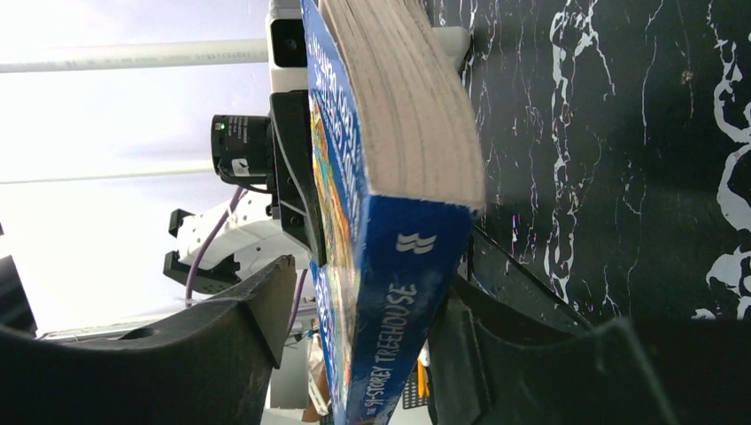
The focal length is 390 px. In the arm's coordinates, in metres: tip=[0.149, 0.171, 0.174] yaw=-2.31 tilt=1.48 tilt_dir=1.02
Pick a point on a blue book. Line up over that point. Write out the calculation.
Blue book: pixel (398, 235)
Spot straight below the gripper: (747, 225)
Gap right in the image ~ 0.022 m, ignoring height (the point only appears left of the landing spot because of the viewpoint)
Gap up in the image ~ 0.066 m, ignoring height (the point only appears below the landing spot because of the viewpoint)
Image right, in the arm's axes = (cos(yaw), sin(yaw)) = (cos(-2.31), sin(-2.31)) = (-0.674, -0.739)
Image up, in the arm's axes = (-sin(yaw), cos(yaw)) = (0.739, -0.674)
Move = gap right * image right + gap up * image up = 0.022 * (-0.674, -0.739) + 0.066 * (0.739, -0.674) = (0.034, -0.061) m
Target = tip + move = (0.149, 0.171) + (0.034, -0.061) = (0.183, 0.110) m
Distance to move = sqrt(0.034**2 + (-0.061)**2) = 0.070 m
Lined up already (within 0.02 m)? 0.070 >= 0.02, so no
